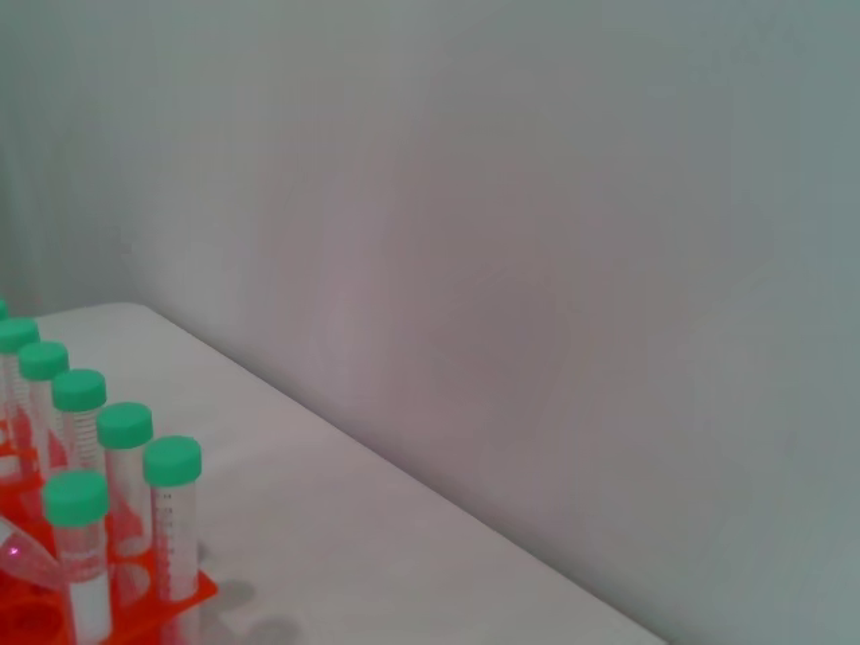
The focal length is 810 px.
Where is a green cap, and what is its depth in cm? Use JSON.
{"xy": [171, 457], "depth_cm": 38.9}
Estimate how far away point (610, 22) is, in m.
0.40
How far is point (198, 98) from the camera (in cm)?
64.5
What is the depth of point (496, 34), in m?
0.44
